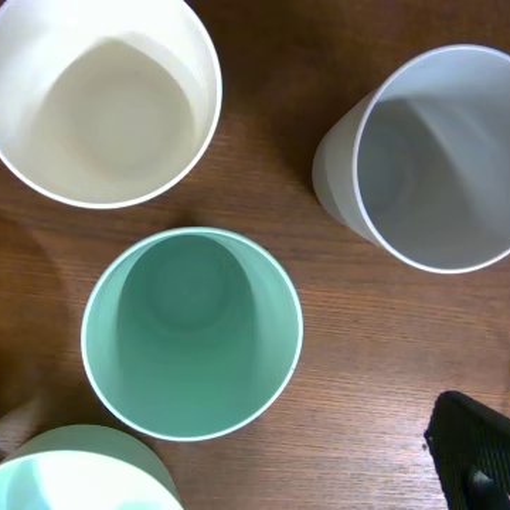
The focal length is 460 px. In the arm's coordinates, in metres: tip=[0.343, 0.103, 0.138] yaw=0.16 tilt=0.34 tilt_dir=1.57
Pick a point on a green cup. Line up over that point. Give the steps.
Green cup: at (193, 320)
Spot straight below the gripper: (197, 288)
Gap right in the picture ~ -0.002 m
Gap up in the picture ~ -0.017 m
Picture right, in the arm's axes = (cos(yaw), sin(yaw)) = (cos(0.16), sin(0.16)) = (0.987, 0.159)
Picture up, in the arm's axes = (-sin(yaw), cos(yaw)) = (-0.159, 0.987)
Move = gap right * picture right + gap up * picture up = -0.002 * (0.987, 0.159) + (-0.017) * (-0.159, 0.987) = (0.001, -0.017) m
Target = tip + move = (0.343, 0.103) + (0.001, -0.017) = (0.344, 0.086) m
Length of the move = sqrt(0.001**2 + (-0.017)**2) = 0.017 m
Lined up to begin with (within 0.02 m)? 0.017 < 0.02, so yes
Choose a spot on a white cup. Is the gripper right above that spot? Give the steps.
White cup: at (438, 157)
Spot straight below the gripper: (197, 288)
Gap right in the picture ~ 0.115 m
Gap up in the picture ~ 0.068 m
Picture right, in the arm's axes = (cos(yaw), sin(yaw)) = (cos(0.16), sin(0.16)) = (0.987, 0.159)
Picture up, in the arm's axes = (-sin(yaw), cos(yaw)) = (-0.159, 0.987)
Move = gap right * picture right + gap up * picture up = 0.115 * (0.987, 0.159) + 0.068 * (-0.159, 0.987) = (0.103, 0.085) m
Target = tip + move = (0.343, 0.103) + (0.103, 0.085) = (0.446, 0.188) m
Length of the move = sqrt(0.103**2 + 0.085**2) = 0.134 m
Lined up (within 0.02 m)? 0.134 >= 0.02, so no
